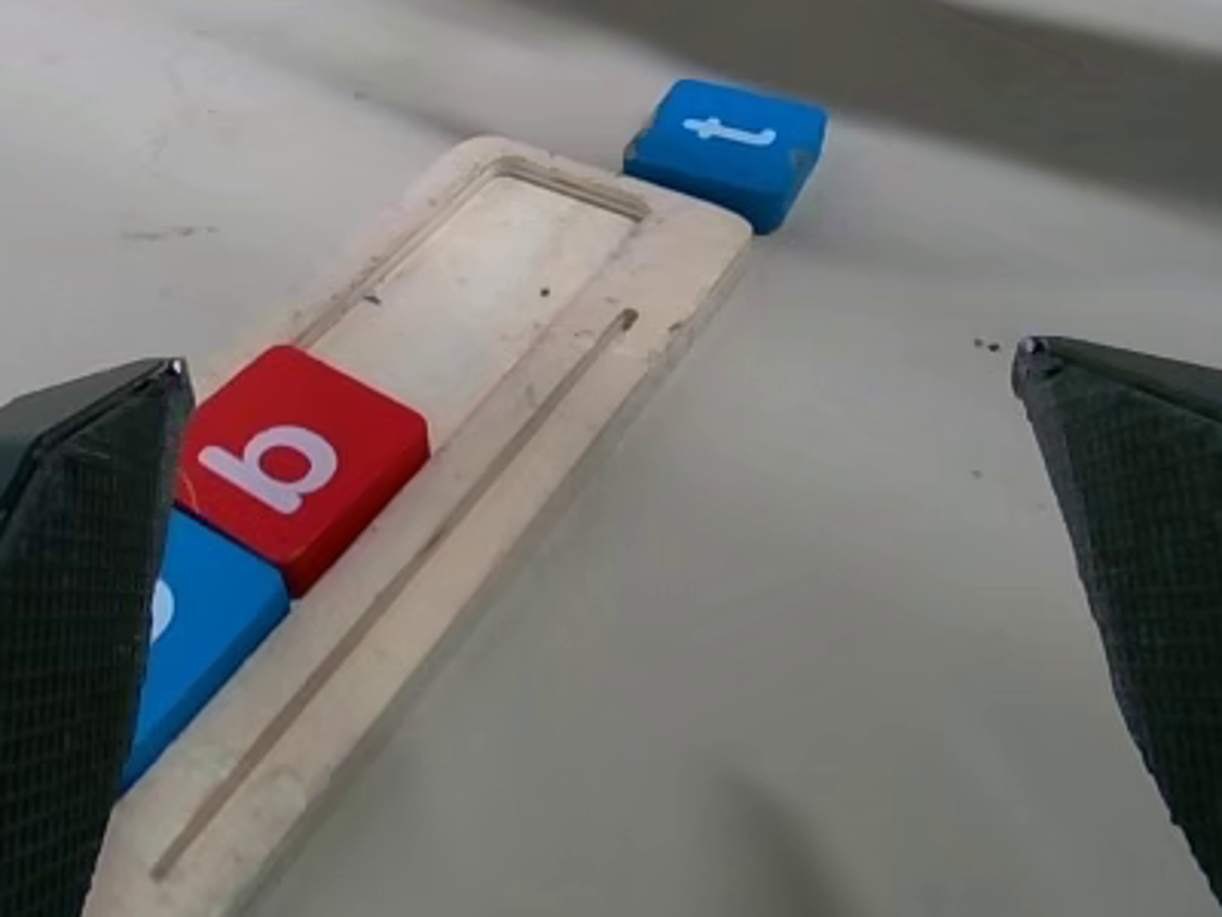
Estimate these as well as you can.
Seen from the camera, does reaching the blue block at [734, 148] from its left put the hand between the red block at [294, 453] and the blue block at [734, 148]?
Yes.

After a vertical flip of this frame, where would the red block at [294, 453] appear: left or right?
Left.

